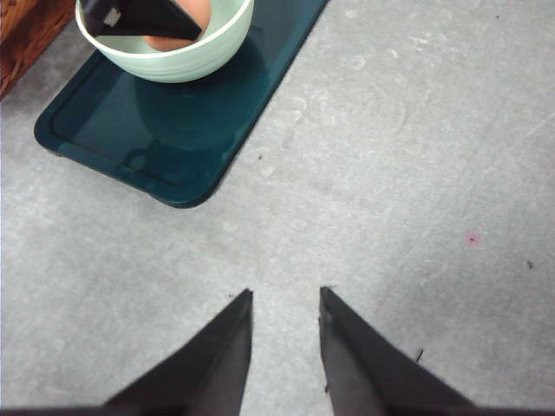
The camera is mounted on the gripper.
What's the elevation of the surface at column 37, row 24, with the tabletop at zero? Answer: 2.6 centimetres.
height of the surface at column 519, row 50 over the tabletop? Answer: 0.0 centimetres.
